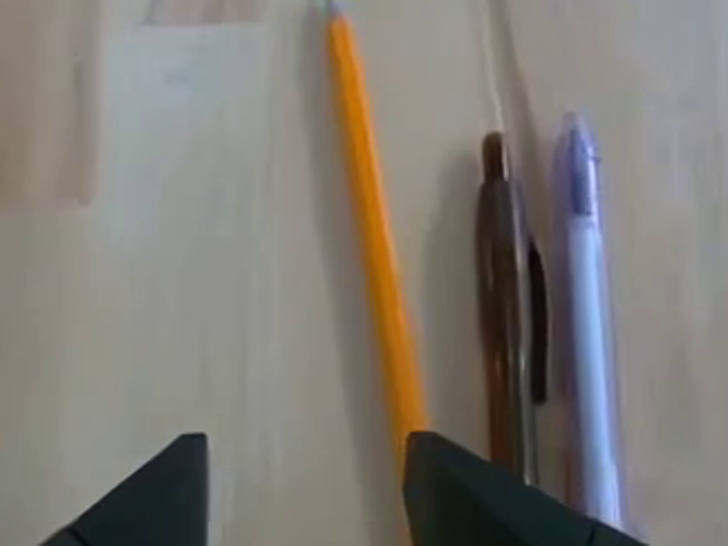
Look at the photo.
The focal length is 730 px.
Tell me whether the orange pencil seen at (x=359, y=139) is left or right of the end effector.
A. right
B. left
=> A
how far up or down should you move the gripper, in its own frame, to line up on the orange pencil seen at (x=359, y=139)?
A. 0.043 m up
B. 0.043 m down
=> A
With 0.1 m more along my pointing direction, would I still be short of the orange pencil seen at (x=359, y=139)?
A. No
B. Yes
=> A
